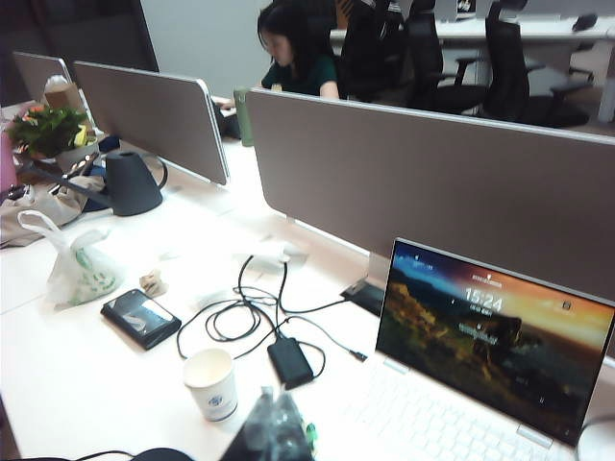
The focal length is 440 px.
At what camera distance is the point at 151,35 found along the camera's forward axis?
12.885 feet

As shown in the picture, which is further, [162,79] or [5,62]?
[5,62]

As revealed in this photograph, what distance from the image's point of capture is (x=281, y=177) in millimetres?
1105

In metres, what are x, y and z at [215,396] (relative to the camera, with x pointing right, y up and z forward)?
(-0.136, -0.234, 0.614)

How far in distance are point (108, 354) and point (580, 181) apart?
821mm

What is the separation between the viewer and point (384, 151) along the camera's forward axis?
802 mm

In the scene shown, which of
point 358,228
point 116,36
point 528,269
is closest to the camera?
point 528,269

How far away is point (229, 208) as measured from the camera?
1.301 metres

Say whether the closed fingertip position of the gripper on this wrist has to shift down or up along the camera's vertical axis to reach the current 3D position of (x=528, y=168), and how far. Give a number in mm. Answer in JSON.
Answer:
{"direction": "up", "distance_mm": 122}

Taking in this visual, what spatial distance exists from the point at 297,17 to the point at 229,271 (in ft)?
4.939

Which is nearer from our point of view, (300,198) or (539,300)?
(539,300)

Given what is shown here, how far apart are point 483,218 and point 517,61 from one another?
231.6 centimetres

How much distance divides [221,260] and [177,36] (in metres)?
3.652

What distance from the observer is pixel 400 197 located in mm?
824

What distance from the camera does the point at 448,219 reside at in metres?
0.763

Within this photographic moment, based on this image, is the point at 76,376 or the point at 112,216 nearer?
the point at 76,376

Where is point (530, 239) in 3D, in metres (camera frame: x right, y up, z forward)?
(0.329, -0.016, 0.664)

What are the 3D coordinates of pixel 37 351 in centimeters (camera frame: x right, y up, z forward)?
(-52.6, -23.5, 83.9)

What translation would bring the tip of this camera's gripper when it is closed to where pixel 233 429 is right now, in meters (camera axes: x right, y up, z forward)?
(-0.108, -0.257, 0.546)

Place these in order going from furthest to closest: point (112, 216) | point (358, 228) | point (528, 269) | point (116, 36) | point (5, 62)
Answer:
point (116, 36) → point (5, 62) → point (112, 216) → point (358, 228) → point (528, 269)

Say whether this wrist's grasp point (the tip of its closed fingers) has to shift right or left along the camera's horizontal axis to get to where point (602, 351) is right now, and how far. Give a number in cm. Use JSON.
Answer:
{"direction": "right", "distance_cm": 35.1}

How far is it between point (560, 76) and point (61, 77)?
305.0 centimetres

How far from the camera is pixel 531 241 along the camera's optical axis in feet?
2.178

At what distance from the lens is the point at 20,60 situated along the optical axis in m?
2.601

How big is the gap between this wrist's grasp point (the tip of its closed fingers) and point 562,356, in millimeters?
567

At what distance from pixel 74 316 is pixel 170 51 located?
3713 millimetres

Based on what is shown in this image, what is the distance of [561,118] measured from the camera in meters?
2.606
